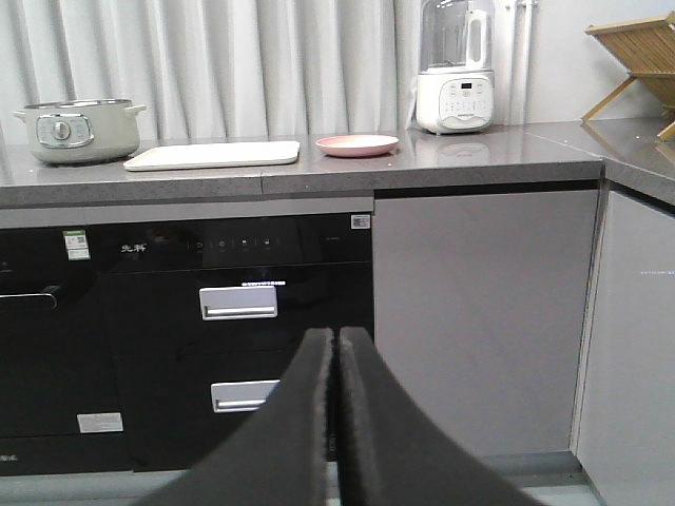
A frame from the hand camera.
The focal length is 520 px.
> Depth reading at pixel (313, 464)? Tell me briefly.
The camera is 0.07 m from pixel (313, 464).
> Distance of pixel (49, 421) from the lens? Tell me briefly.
It's 1.22 m away.
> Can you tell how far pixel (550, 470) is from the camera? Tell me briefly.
Approximately 1.31 m.
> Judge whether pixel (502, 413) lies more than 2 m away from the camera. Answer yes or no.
no
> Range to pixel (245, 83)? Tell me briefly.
Roughly 1.59 m from the viewpoint.
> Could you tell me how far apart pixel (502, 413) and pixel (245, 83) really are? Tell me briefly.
The distance is about 1.16 m.
